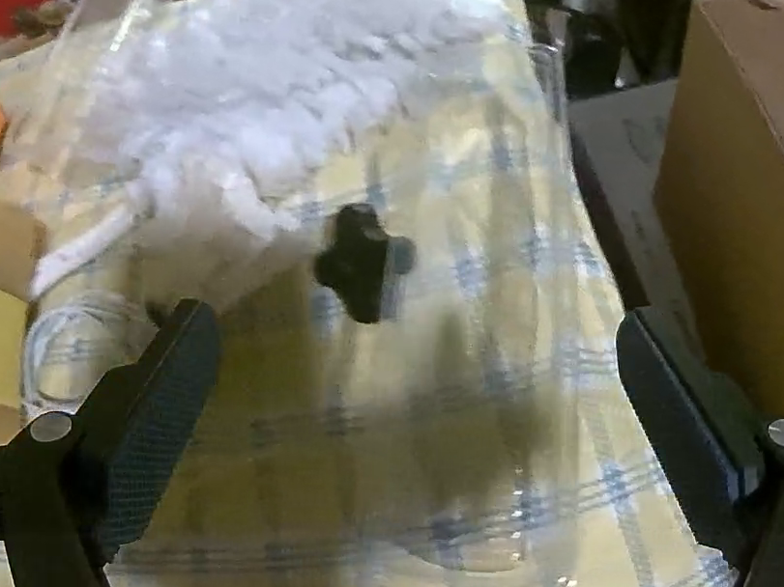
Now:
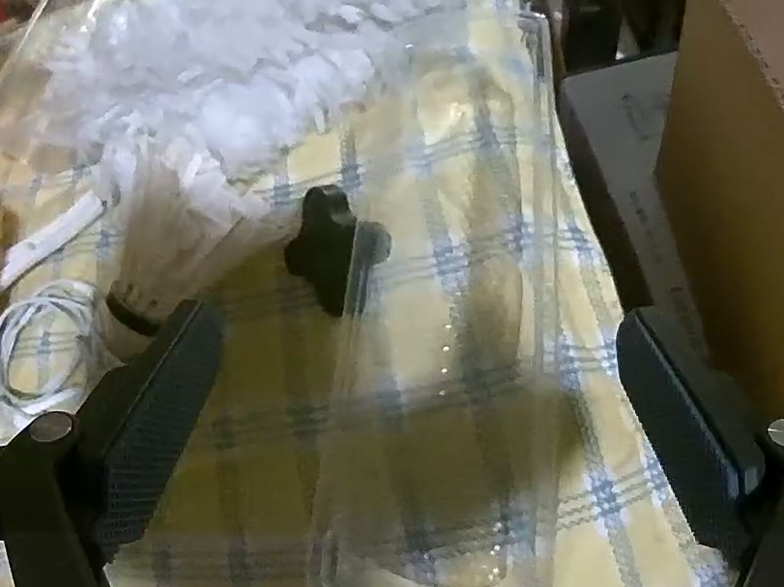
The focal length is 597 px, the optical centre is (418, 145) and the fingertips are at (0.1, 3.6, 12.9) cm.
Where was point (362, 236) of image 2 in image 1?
[393, 250]
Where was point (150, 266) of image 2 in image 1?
[192, 278]
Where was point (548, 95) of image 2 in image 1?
[561, 122]
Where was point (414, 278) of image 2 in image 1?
[437, 288]
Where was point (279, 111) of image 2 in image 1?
[310, 133]
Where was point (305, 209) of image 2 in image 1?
[338, 224]
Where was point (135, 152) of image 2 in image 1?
[177, 169]
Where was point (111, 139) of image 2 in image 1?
[151, 156]
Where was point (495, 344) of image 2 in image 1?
[512, 347]
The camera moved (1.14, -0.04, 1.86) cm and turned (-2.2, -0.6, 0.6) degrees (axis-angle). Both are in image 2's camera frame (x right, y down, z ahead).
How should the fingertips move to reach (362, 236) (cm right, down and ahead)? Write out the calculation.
In image 1: (393, 250)
Lens distortion: small
With the camera's turn undone = (393, 250) rotated by (2.2, 0.6, -0.6) degrees = (400, 227)
Parallax in x = 400 - 362 = 38 px
Pixels from centre = 400 - 418 = -18 px
Depth = (focal length * move right - pixels from centre * move ahead) / parallax = (597 * 1.14 - (-18) * 1.86) / 38 = (680.58 - (-33.48)) / 38 = 714.06 / 38 = 18.8 cm
Right of the camera = (x - centre x) * depth / focal length = (362 - 418) * 18.8 / 597 = -1.8 cm
Down from the camera = (y - centre y) * depth / focal length = (236 - 145) * 18.8 / 597 = 2.9 cm
From the fingertips = (right, down, depth) - fingertips = (-1.8, 2.9, 18.8) - (0.1, 3.6, 12.9) = (-1.9, -0.7, 5.9) cm
Is that point where the fingertips would close? no
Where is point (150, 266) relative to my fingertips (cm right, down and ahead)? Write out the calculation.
In image 1: (192, 278)
Lens distortion: too large to triangulate
Estimated depth ≈ 18.7 cm
Right of the camera ≈ -9.2 cm
Down from the camera ≈ 4.2 cm
From the fingertips = (right, down, depth) - fingertips = (-9.2, 4.2, 18.7) - (0.1, 3.6, 12.9) = (-9.3, 0.6, 5.8) cm
Is that point where the fingertips would close? no
